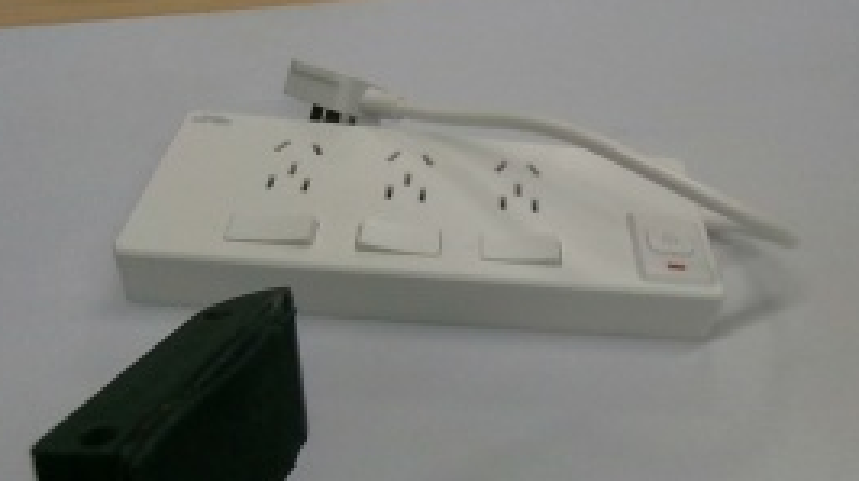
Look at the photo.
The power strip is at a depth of 26cm.
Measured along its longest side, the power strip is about 21cm.
